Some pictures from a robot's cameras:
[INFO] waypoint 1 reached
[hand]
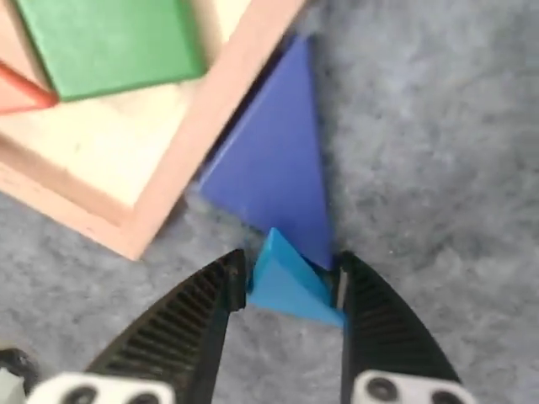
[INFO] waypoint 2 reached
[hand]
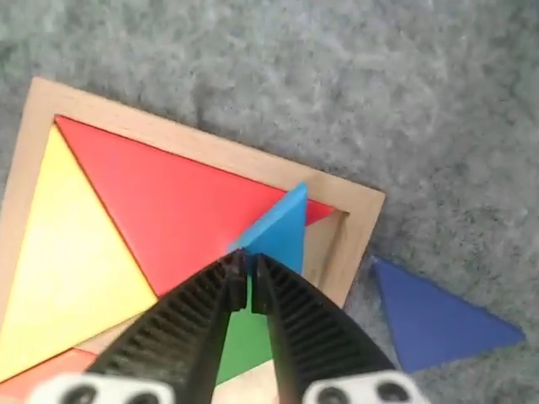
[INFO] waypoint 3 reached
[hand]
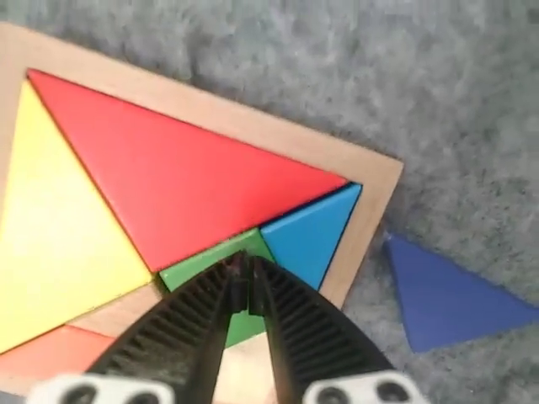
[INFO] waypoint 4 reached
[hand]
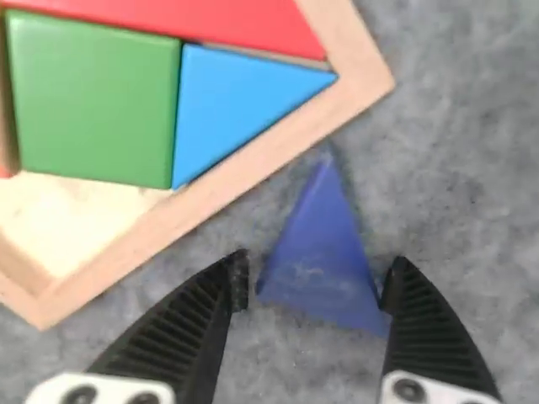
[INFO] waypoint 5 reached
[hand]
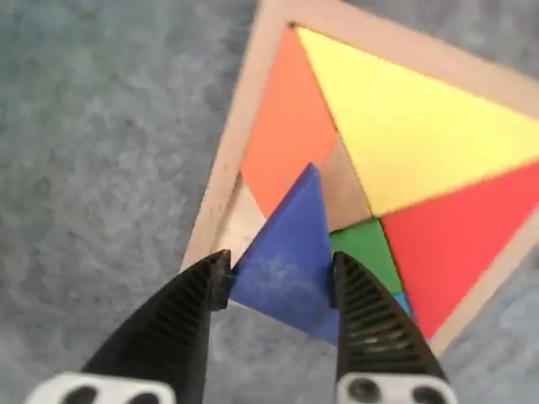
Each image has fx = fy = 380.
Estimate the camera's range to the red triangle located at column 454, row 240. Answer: roughly 152 millimetres
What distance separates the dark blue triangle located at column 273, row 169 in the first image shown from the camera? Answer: roughly 108 millimetres
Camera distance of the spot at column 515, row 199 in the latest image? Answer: roughly 143 millimetres
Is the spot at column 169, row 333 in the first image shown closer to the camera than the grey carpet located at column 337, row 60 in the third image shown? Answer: yes
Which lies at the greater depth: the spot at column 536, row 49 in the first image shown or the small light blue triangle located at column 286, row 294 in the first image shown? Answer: the small light blue triangle located at column 286, row 294 in the first image shown
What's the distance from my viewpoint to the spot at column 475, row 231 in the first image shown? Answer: roughly 114 millimetres
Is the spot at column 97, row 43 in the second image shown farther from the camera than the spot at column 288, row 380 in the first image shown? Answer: no
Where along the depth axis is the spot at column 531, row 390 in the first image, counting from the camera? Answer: roughly 148 millimetres
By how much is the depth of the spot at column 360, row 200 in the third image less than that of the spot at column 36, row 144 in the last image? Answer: 21 millimetres
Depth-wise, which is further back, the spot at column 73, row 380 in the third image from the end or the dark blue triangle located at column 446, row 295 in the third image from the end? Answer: the dark blue triangle located at column 446, row 295 in the third image from the end
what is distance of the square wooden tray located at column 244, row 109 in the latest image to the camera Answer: roughly 127 millimetres
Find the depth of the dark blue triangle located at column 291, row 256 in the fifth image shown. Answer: roughly 121 millimetres
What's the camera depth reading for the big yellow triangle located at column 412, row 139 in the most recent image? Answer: roughly 131 millimetres
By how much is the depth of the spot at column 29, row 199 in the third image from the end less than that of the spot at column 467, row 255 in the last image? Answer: 42 millimetres
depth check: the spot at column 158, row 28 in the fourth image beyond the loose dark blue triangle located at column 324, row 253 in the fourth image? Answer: no
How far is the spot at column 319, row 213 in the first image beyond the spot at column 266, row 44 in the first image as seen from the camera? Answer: roughly 24 millimetres
